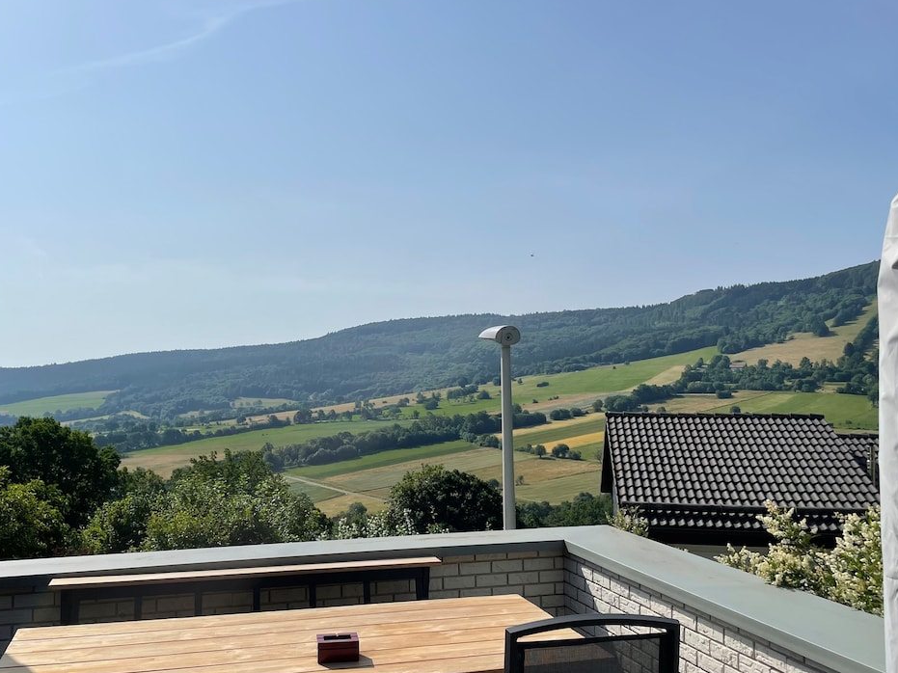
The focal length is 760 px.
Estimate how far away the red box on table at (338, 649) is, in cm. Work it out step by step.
Endpoints: (317, 649), (359, 649)
Actual span ≈ 13.9 cm
Span in the image = 359 - 317 = 42 px
Distance from the camera = focal length * actual span / span in the image = 760 * 13.9 / 42 = 251.5 cm
